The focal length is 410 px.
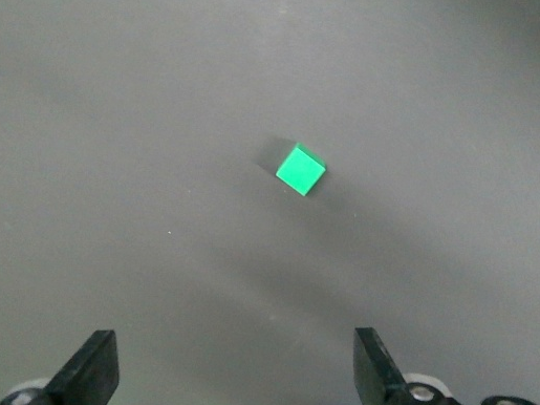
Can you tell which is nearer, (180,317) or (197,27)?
(197,27)

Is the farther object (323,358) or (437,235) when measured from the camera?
(323,358)

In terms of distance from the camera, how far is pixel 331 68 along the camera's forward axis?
40.3 centimetres

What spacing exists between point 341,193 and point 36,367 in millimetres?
473

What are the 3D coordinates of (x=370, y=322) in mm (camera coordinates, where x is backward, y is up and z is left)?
(-478, -141, -118)

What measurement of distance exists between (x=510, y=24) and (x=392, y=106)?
0.411 ft

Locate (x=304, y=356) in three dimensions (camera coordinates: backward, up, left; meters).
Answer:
(-0.499, -0.189, -0.042)

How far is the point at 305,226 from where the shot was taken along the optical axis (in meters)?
0.452

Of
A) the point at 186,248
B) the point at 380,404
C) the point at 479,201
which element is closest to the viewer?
the point at 380,404

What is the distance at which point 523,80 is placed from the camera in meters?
0.390

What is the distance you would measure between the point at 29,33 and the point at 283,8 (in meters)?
0.268

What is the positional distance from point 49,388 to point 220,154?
13.42 inches

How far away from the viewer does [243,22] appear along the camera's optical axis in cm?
39.9

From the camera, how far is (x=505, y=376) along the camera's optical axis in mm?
481

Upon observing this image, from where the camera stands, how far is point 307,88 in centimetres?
41.1

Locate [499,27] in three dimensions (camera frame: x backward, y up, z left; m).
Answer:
(-0.379, 0.163, -0.214)

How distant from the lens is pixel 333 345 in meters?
0.491

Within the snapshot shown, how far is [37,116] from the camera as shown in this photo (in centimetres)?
44.5

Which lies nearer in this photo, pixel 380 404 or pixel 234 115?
pixel 380 404

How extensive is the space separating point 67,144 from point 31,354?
0.300 meters

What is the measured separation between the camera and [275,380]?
1.684 feet

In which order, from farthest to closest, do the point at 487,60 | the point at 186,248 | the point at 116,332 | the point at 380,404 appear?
the point at 116,332 > the point at 186,248 > the point at 487,60 > the point at 380,404

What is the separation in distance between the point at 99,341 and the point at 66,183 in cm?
37.9
